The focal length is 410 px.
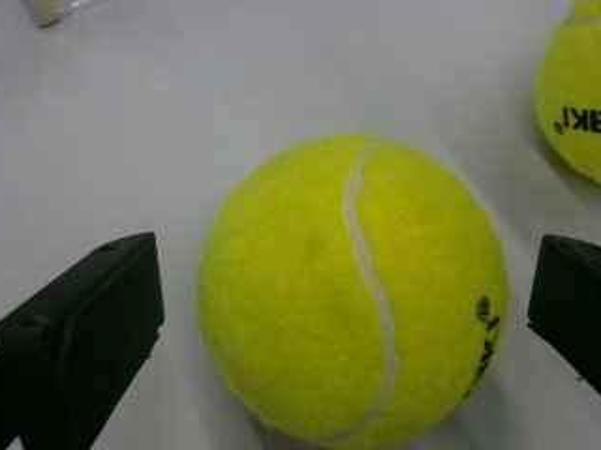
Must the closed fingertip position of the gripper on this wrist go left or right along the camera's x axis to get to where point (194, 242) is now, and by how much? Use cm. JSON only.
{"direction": "left", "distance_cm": 4.6}

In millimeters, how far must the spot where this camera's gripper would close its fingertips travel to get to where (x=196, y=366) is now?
56

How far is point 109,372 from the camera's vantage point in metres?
0.070

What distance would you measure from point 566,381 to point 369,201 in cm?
9.1

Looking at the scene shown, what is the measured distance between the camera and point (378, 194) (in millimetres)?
68

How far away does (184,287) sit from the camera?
0.423 feet

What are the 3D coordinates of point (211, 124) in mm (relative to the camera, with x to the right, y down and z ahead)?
(-32, -37, 149)

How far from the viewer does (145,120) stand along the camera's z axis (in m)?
0.152

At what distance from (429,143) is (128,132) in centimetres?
10.8

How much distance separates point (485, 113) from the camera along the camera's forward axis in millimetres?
143

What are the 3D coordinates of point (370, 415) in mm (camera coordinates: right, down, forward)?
(12, 32, 69)

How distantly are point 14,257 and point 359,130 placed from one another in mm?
124

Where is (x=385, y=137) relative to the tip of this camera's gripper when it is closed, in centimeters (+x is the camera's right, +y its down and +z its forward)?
(1.8, -3.7, 3.0)

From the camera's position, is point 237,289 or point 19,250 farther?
point 19,250

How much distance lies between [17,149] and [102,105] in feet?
0.111

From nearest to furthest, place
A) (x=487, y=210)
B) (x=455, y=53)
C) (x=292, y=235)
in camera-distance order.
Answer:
(x=292, y=235) → (x=487, y=210) → (x=455, y=53)

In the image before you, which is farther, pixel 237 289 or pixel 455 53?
pixel 455 53

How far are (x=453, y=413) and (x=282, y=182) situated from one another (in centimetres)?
8.3

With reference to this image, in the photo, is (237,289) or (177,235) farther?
(177,235)

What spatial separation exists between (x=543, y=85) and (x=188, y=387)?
135 mm

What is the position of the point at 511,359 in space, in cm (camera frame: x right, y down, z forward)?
(6.0, 3.8, 11.5)

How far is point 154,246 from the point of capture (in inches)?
3.47

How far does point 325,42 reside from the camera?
0.159 metres

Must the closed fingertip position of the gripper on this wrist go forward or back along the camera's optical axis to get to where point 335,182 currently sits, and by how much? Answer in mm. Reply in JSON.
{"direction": "back", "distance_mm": 42}

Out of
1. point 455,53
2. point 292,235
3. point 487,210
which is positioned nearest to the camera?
point 292,235

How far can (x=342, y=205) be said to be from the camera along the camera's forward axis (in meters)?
0.067

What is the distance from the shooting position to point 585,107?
10.2 cm
